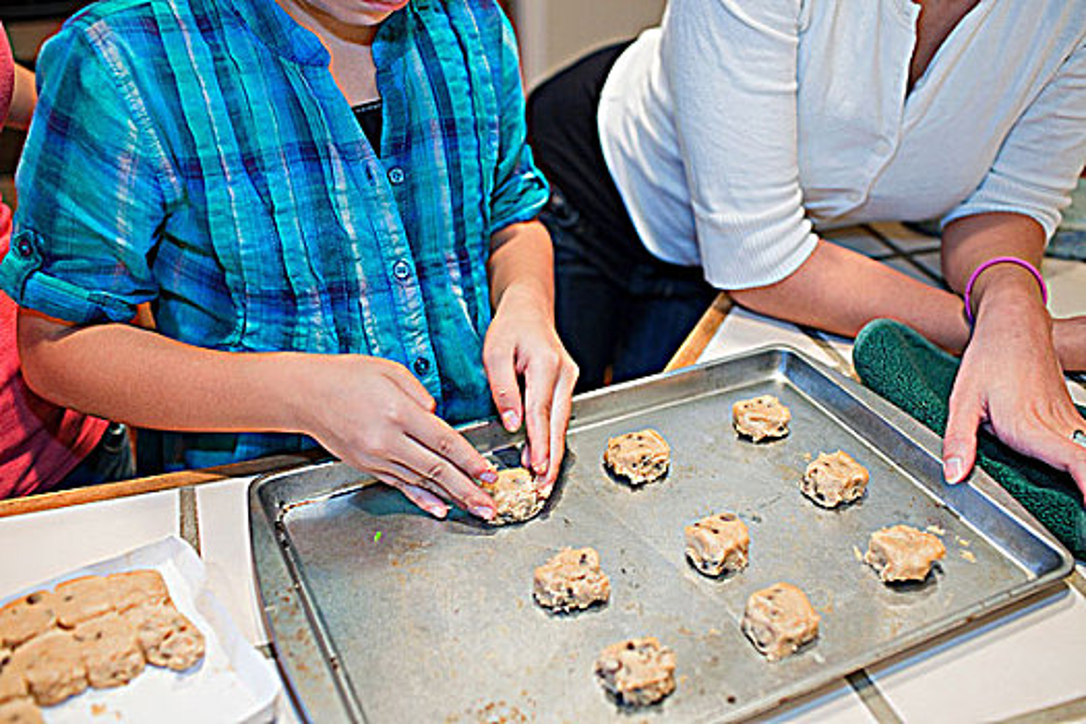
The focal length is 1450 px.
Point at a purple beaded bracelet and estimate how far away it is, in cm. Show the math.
Location: (1004, 261)
Endpoints: (967, 288), (1039, 272)
Span in the image = sqrt((1039 - 967)^2 + (288 - 272)^2) = 74 px
True span ≈ 5.8 cm
Distance from the camera = focal length * true span / span in the image = 1450 * 5.8 / 74 = 113.6 cm
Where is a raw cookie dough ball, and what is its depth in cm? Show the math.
Location: (778, 621)
Endpoints: (747, 638), (809, 605)
Span in the image = sqrt((809 - 747)^2 + (638 - 605)^2) = 70 px
True span ≈ 4.1 cm
Distance from the camera = focal length * true span / span in the image = 1450 * 4.1 / 70 = 84.9 cm
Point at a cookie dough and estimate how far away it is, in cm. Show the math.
Location: (636, 671)
Endpoints: (596, 669), (673, 673)
Span in the image = sqrt((673 - 596)^2 + (673 - 669)^2) = 77 px
True span ≈ 4.3 cm
Distance from the camera = focal length * true span / span in the image = 1450 * 4.3 / 77 = 81.0 cm
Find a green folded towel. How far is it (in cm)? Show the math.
Location: (929, 406)
Endpoints: (863, 329), (1084, 534)
Span in the image = sqrt((1084 - 863)^2 + (534 - 329)^2) = 301 px
True span ≈ 21.3 cm
Distance from the camera = focal length * true span / span in the image = 1450 * 21.3 / 301 = 102.6 cm
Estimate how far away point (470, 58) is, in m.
1.03
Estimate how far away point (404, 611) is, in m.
0.87
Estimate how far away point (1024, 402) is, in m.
1.00
